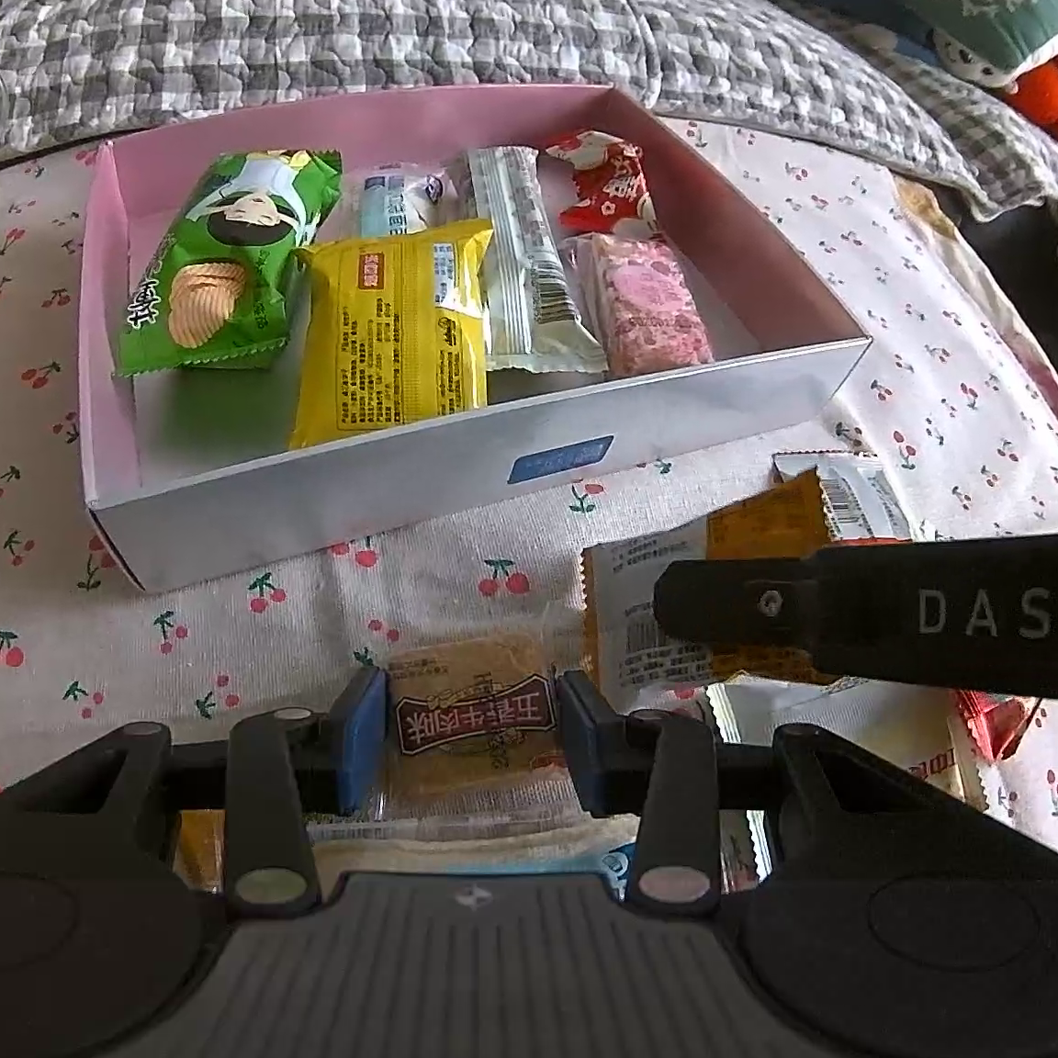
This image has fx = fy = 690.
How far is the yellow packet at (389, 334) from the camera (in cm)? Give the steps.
Real size ≈ 5.3 cm
Opposite edges: (307, 332), (487, 337)
Apparent size = sqrt((487 - 307)^2 + (337 - 332)^2) = 180 px
Depth = focal length * real size / apparent size = 690 * 5.3 / 180 = 20.3 cm
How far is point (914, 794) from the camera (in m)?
0.070
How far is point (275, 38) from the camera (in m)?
0.285
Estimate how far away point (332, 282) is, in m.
0.190
